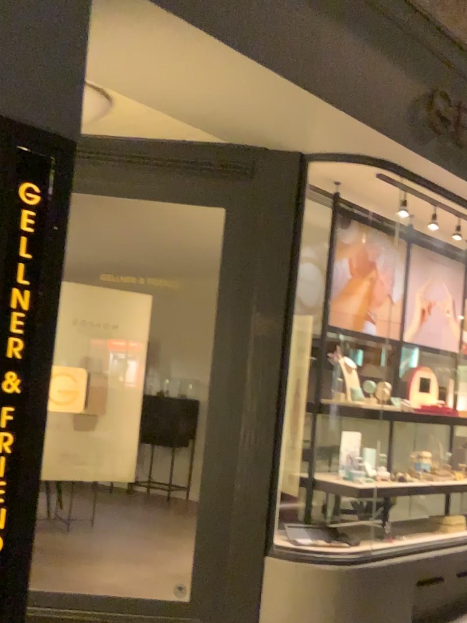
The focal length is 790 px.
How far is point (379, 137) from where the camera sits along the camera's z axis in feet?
11.9

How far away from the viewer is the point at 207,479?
3.80 meters

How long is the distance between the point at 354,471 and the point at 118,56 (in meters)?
2.55

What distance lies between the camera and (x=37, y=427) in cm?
225

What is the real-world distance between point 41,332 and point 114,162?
72.2 inches

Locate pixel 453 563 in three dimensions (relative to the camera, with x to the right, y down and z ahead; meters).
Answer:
(1.28, 1.47, 4.50)

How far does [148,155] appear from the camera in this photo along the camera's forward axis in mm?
3899

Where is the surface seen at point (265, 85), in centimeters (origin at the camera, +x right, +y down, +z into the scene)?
(13, -88, 310)

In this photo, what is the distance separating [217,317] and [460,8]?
206cm

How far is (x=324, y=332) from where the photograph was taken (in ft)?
13.9

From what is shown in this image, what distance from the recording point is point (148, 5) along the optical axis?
259 centimetres

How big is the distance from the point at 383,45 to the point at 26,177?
6.56ft

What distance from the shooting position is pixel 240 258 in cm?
395

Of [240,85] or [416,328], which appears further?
[416,328]

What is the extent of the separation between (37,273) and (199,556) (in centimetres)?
203

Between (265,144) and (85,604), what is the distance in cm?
239

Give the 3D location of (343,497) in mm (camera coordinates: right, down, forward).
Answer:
(616, 1046, 4383)

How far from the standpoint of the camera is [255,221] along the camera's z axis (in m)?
3.94

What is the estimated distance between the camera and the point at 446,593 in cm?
448
